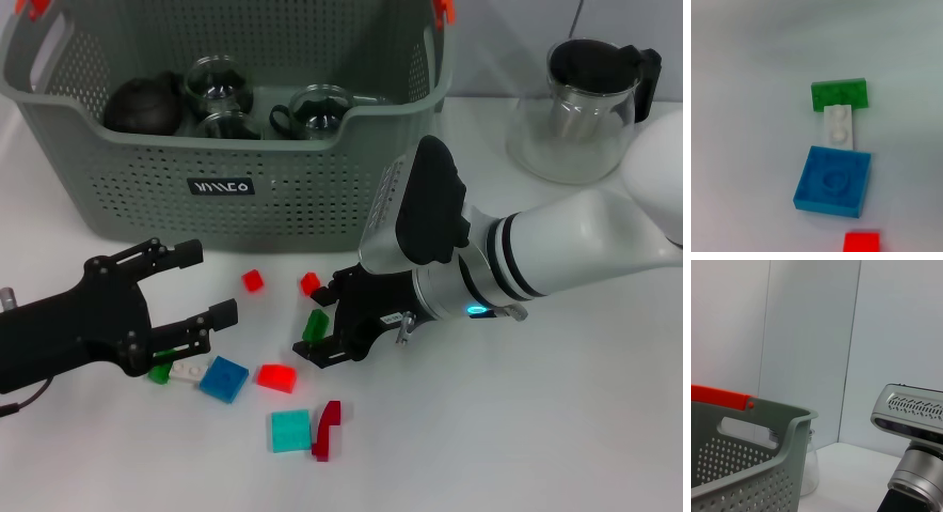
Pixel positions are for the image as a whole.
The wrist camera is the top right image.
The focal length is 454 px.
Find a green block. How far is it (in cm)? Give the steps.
Pixel: (838, 95)
Edge pixels: (812, 97), (867, 93)
Apparent span = sqrt((867 - 812)**2 + (97 - 93)**2) = 55 px
True span ~ 3.1 cm
Distance = focal length * true span / apparent span = 454 * 3.1 / 55 = 25.6 cm
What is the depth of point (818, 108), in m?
0.261
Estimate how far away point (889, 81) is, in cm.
28.2
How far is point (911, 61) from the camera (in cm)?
29.3
